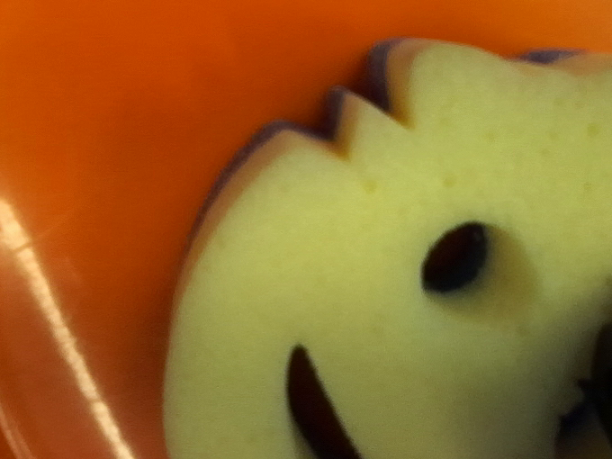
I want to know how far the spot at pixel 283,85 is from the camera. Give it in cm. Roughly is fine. 18 cm
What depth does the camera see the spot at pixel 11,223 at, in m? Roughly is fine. 0.18 m
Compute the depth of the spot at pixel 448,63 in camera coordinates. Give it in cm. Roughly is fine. 14 cm
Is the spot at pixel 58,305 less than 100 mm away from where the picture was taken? no
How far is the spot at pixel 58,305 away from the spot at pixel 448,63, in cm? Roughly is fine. 9 cm
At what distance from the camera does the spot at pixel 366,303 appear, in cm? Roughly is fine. 15 cm
